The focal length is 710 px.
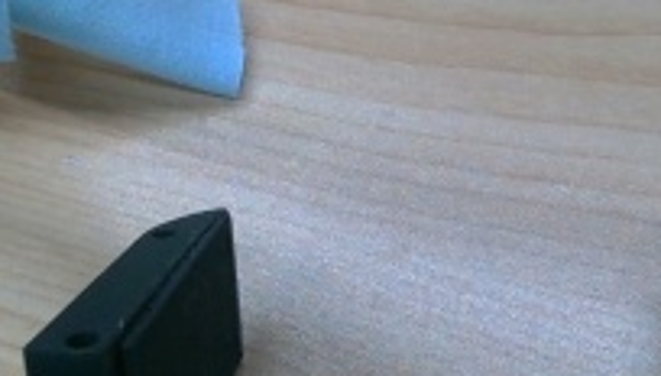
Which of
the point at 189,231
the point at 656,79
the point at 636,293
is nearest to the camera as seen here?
the point at 189,231

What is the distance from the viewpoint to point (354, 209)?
0.383ft

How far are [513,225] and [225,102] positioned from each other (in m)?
0.056

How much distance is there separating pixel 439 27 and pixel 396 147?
2.9 cm

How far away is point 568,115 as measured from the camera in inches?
4.81

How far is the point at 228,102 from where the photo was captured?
0.131 m

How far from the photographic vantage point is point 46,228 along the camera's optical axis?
0.397 ft

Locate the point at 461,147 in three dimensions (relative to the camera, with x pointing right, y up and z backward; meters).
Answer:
(0.023, 0.007, -0.121)

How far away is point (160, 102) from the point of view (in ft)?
0.436

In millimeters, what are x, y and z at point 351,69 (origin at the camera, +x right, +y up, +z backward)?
(4, 22, -132)

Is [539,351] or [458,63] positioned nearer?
[539,351]

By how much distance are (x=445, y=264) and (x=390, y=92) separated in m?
0.035

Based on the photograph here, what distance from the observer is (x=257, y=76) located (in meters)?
0.134

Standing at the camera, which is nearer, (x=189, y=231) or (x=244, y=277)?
(x=189, y=231)

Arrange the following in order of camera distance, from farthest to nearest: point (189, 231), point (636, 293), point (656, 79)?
point (656, 79)
point (636, 293)
point (189, 231)

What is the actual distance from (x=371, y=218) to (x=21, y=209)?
58 mm

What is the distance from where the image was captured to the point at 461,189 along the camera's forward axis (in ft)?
0.382

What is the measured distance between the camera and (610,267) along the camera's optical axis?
0.106m

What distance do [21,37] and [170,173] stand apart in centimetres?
4.5

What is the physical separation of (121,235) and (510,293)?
0.207 feet

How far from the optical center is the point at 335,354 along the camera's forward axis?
10.4 cm

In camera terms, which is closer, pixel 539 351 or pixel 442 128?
pixel 539 351

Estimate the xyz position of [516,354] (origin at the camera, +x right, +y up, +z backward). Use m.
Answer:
(0.028, -0.025, -0.101)
